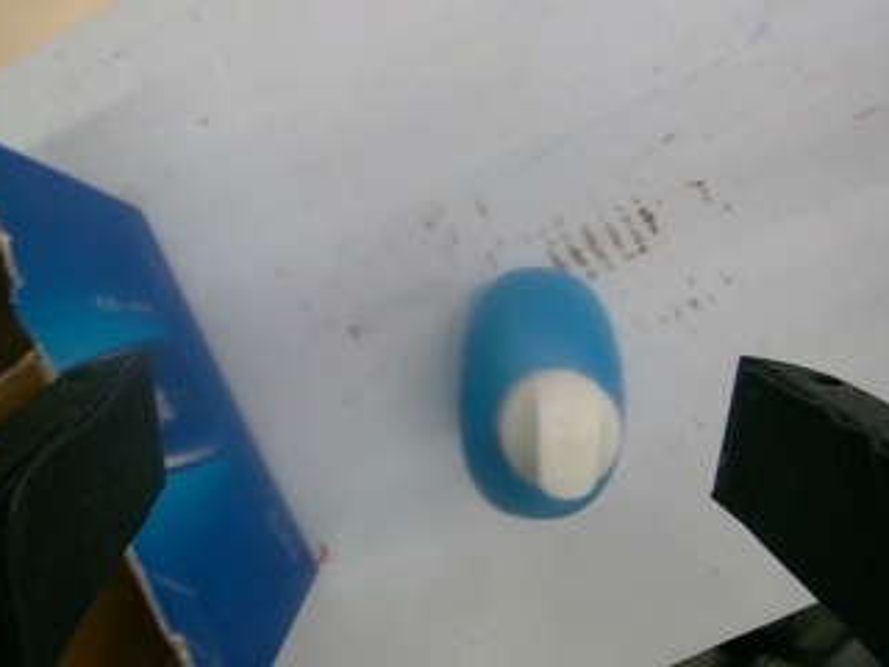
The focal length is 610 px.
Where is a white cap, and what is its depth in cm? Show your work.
Location: (559, 432)
Endpoints: (526, 480), (592, 380)
Size in pixels = sqrt((592 - 526)^2 + (480 - 380)^2) = 120 px
Physical size: about 3.3 cm
Distance from the camera = focal length * physical size / size in pixels = 610 * 3.3 / 120 = 16.8 cm
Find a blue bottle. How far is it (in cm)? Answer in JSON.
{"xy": [540, 376], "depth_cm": 17.1}
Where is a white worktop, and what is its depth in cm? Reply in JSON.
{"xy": [370, 137], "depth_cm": 35.6}
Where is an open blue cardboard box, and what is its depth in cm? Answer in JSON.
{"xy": [95, 268], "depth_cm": 27.2}
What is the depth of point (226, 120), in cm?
36.2
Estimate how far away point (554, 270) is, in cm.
34.9
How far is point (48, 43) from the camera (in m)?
0.371
